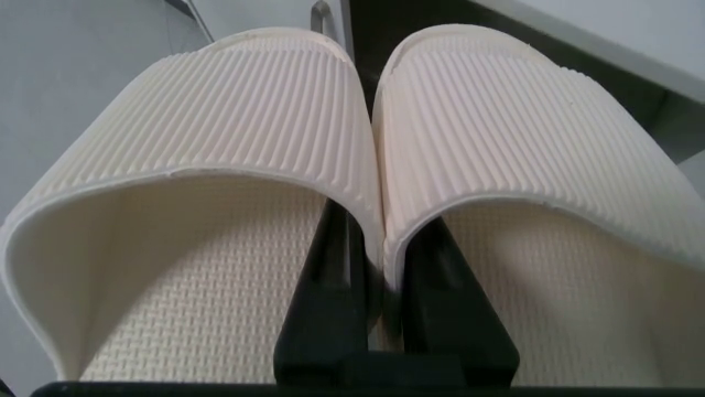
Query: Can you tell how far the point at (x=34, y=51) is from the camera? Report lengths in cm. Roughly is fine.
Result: 148 cm
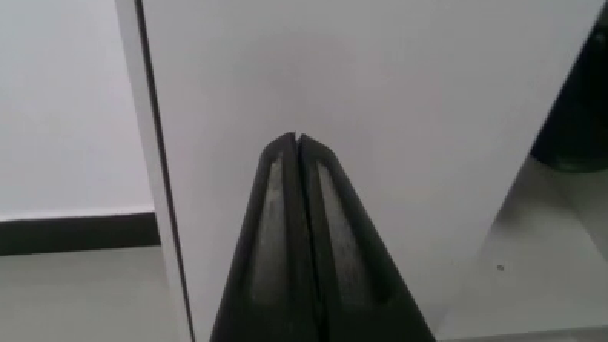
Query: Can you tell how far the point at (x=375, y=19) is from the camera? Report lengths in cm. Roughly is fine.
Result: 25 cm
